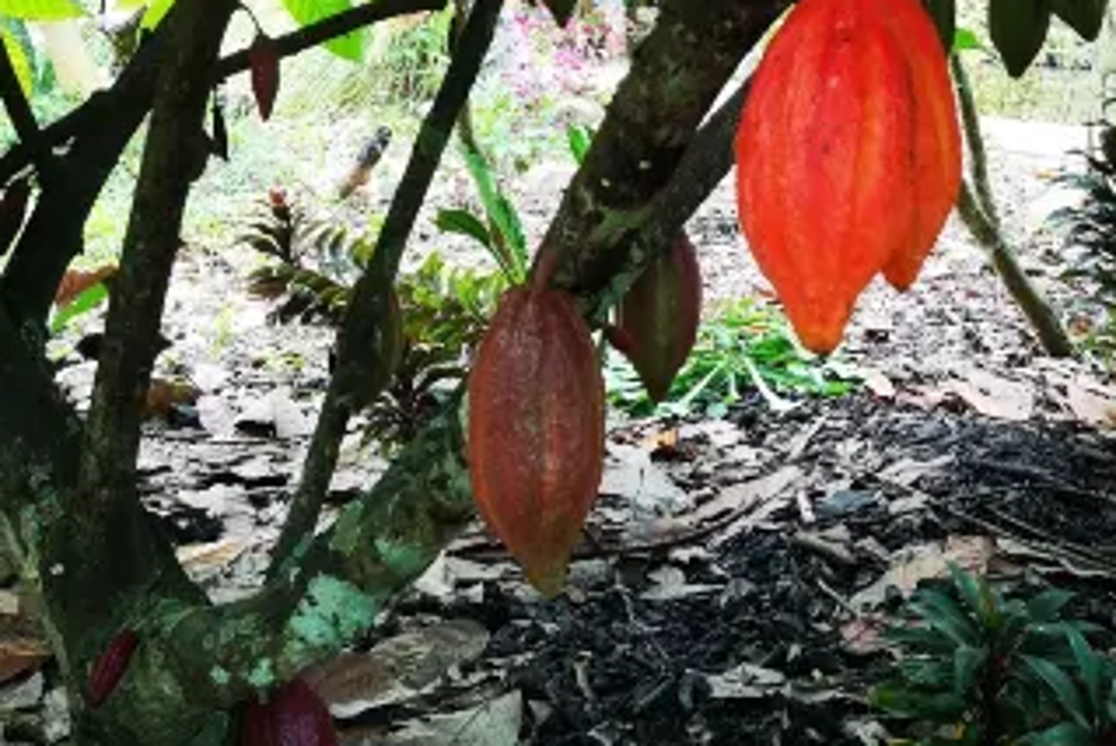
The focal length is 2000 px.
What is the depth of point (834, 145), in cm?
86.7
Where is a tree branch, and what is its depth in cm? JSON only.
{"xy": [425, 159], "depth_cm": 140.2}
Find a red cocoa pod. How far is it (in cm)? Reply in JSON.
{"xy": [848, 148], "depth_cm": 86.8}
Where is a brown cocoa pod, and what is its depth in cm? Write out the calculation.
Location: (537, 429)
Edges: (537, 271), (544, 593)
Span in the image = sqrt((544 - 537)^2 + (593 - 271)^2) = 322 px
Actual span: about 16.8 cm
Distance = focal length * actual span / span in the image = 2000 * 16.8 / 322 = 104.3 cm
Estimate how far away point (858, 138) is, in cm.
86.8
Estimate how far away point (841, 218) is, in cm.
87.6
